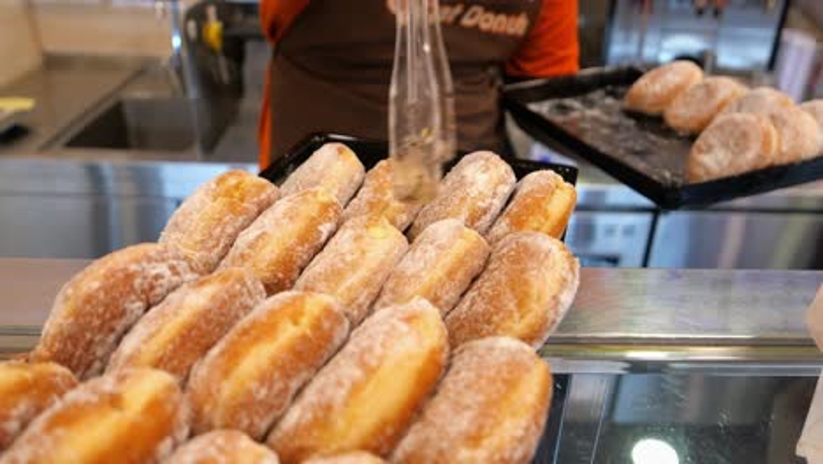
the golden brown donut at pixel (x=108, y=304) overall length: 104 mm.
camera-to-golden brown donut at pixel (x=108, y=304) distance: 637 mm.
